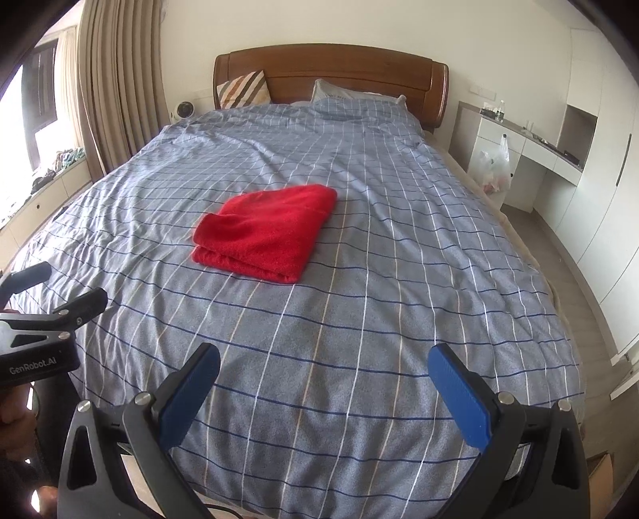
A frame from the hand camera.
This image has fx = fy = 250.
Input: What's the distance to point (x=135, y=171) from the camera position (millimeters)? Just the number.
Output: 679
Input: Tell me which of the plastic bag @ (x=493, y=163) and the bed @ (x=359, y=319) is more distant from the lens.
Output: plastic bag
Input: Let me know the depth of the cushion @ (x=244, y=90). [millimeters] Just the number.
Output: 1387
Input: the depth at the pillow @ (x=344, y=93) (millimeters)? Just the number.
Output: 1318
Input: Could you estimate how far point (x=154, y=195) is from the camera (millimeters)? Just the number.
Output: 525
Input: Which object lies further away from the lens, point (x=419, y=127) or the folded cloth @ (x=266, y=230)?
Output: point (x=419, y=127)
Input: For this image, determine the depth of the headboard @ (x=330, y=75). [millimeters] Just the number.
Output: 1330
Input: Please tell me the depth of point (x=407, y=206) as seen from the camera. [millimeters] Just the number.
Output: 504
